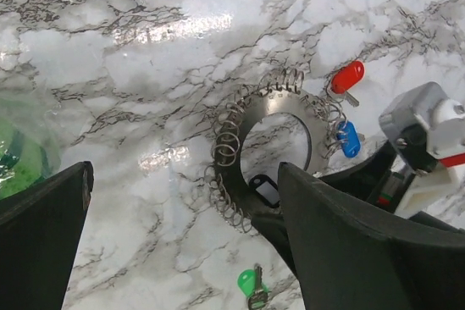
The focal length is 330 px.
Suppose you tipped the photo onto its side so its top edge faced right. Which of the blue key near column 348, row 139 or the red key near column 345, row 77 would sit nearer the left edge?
the blue key
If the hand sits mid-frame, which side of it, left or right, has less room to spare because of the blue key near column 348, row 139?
right
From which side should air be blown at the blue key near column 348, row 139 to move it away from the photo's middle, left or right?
left
